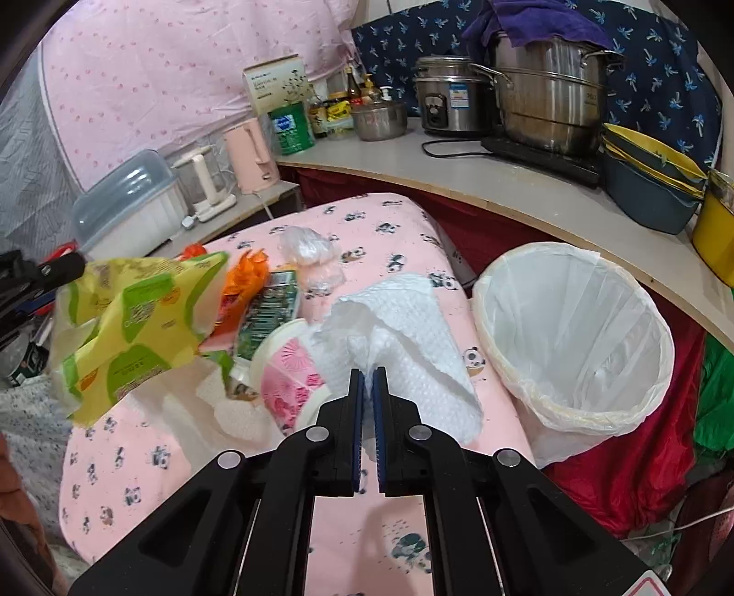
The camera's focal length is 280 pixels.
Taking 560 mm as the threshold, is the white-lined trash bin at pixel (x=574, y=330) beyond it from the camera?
nope
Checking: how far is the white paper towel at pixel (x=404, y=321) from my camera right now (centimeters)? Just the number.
14
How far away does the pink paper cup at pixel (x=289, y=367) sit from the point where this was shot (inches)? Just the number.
9
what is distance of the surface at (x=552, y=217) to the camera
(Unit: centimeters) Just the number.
34
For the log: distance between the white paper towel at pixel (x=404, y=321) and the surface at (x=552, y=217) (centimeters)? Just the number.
35
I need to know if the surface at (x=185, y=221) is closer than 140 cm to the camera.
yep
